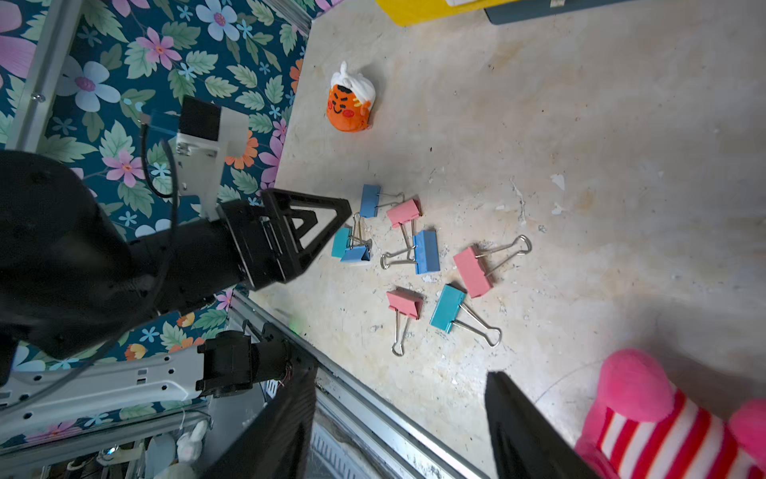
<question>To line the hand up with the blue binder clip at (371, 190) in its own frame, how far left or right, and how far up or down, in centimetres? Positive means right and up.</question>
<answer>[-4.4, -5.2]</answer>
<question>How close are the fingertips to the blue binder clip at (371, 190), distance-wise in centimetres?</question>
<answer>37.5</answer>
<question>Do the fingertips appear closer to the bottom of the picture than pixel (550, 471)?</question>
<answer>no</answer>
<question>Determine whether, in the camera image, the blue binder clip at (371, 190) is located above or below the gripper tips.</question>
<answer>above</answer>
